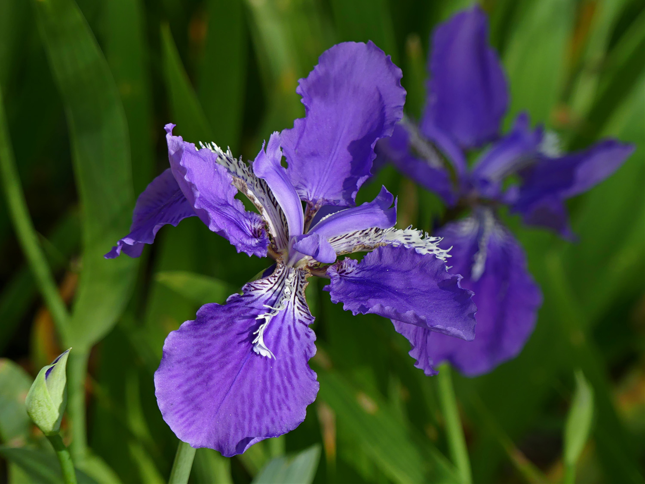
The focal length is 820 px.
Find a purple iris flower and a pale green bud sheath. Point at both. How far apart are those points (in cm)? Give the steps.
Purple iris flower: at (270, 313), depth ~ 20.0 cm
Pale green bud sheath: at (49, 396), depth ~ 18.1 cm
Offset across the image ~ 5.0 cm
Depth offset = 20.0 - 18.1 = 1.9 cm
Total distance = sqrt(offset across the image**2 + depth offset**2) = sqrt(5.0**2 + 1.9**2) = 5.3 cm
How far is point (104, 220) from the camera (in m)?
0.25
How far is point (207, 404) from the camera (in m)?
0.18
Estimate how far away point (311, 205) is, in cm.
22.4
